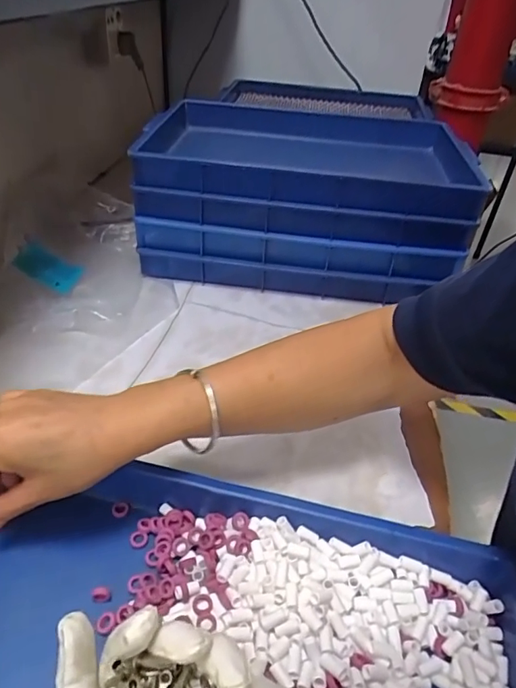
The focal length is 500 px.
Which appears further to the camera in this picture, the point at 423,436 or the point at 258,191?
the point at 258,191

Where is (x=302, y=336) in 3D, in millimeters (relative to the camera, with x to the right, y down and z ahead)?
(35, -6, 400)

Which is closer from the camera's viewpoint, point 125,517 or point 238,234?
point 125,517

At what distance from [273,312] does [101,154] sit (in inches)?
23.66

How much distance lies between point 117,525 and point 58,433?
0.110 m

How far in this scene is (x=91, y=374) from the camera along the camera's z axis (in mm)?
533

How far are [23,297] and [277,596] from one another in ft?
1.458

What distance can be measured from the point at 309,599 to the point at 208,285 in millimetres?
442

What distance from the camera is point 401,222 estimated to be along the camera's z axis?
1.962 feet

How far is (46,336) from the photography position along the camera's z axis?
0.566 m

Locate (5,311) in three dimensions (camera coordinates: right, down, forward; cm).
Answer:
(-28.8, -3.7, 57.3)

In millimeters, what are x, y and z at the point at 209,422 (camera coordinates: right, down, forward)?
(-34, 55, 352)

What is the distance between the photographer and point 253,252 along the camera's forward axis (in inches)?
25.21

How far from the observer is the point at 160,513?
0.390 m

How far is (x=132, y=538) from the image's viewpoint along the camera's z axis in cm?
37.8

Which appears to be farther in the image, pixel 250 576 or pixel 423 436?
pixel 423 436

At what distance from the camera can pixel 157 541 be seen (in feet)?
1.216

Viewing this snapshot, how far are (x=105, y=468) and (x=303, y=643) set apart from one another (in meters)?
0.165

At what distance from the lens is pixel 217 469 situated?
440 mm

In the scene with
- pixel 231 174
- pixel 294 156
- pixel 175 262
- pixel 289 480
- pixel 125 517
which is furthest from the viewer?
pixel 294 156

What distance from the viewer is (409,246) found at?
61.6 centimetres

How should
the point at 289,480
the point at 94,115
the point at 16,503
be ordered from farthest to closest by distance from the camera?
the point at 94,115 → the point at 289,480 → the point at 16,503

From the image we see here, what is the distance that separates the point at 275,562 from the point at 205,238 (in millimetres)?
416
